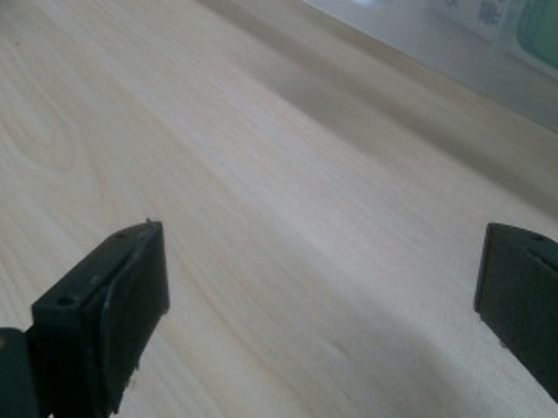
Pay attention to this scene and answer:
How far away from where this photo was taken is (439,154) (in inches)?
6.48

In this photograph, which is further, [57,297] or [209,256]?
[209,256]

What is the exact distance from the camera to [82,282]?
0.070 meters

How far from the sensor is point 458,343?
129mm

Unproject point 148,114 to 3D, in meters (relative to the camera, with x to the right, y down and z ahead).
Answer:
(-0.065, -0.047, 0.206)

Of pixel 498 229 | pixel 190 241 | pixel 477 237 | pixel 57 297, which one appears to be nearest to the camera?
pixel 57 297

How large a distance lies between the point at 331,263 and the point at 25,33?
247mm

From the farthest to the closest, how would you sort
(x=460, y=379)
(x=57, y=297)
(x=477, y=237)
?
(x=477, y=237)
(x=460, y=379)
(x=57, y=297)

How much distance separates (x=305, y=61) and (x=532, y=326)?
16.1cm

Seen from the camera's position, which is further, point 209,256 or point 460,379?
point 209,256

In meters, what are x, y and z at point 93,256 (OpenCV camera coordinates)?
(-0.036, 0.009, 0.080)

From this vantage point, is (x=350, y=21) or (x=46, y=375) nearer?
(x=46, y=375)

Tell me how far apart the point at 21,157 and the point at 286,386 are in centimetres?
17.2

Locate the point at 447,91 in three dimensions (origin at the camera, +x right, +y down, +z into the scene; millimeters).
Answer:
(74, -51, 179)

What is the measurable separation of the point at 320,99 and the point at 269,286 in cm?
9.1

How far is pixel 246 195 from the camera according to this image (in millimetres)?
172

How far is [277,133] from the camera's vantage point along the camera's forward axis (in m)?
0.185

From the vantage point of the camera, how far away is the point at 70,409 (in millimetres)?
67

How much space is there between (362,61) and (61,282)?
17.0 centimetres

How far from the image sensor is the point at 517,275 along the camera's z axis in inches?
3.33

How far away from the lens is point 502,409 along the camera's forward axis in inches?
4.66

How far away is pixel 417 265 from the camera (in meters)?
0.144

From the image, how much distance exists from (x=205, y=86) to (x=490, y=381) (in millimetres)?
175
